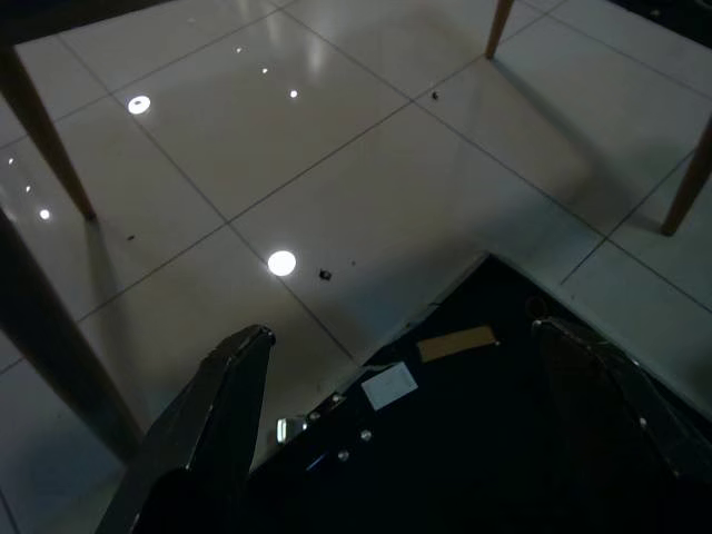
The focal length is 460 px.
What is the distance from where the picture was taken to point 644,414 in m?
0.073

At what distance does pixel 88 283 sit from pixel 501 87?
3.441ft

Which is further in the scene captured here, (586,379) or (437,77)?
(437,77)

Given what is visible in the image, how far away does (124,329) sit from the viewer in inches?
33.14

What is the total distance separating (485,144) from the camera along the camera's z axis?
1.071 meters

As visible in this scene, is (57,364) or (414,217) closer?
(57,364)

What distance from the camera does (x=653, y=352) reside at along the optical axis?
2.739ft

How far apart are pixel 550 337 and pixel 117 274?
947mm

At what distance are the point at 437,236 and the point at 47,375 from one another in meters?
0.715

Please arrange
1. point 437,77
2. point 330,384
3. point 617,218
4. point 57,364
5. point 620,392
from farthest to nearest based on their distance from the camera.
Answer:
point 437,77 → point 617,218 → point 330,384 → point 57,364 → point 620,392

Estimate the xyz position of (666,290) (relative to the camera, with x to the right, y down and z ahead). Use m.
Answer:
(0.605, 0.044, 0.895)

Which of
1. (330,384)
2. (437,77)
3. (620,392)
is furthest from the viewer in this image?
(437,77)

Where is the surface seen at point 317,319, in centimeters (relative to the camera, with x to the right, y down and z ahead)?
(-8.1, 9.8, 86.3)

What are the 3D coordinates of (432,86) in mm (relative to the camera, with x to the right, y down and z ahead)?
(182, -462, 1152)

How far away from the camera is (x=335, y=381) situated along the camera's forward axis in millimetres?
800

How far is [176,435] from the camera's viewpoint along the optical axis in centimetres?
7.1

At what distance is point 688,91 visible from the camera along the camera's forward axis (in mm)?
1152

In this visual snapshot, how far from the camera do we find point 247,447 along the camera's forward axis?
89 millimetres

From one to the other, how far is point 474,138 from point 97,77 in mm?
956

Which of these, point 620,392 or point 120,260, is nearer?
point 620,392

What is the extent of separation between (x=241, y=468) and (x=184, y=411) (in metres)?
0.016

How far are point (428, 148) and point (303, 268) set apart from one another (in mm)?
419

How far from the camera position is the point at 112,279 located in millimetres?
888
